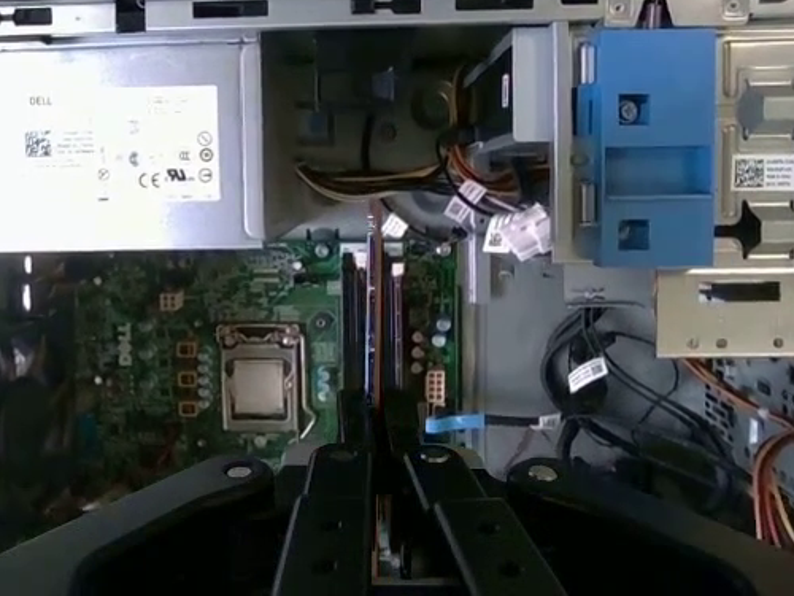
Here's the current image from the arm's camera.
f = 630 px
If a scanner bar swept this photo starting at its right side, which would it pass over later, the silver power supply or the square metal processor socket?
the silver power supply
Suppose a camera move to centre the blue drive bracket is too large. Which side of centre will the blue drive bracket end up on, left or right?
left
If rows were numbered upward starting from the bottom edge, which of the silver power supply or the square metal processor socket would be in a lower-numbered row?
the square metal processor socket
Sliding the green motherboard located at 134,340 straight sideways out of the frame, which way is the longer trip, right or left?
right
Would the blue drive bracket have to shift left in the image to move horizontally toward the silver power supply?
yes
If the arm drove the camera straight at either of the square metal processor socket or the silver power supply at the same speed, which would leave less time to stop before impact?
the silver power supply
